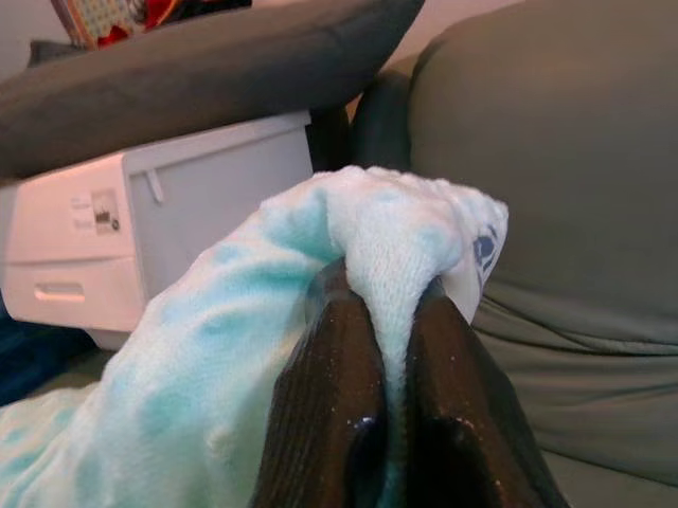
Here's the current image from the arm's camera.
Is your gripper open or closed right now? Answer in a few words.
Closed on something
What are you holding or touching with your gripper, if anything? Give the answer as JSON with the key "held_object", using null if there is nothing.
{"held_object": "fuzzy white and light teal cloth"}
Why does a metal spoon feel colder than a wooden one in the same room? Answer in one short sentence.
Metal conducts heat away from your hand faster than wood does.
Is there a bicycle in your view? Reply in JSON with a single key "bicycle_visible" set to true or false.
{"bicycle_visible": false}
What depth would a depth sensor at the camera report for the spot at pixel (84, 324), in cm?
About 54.4 cm.
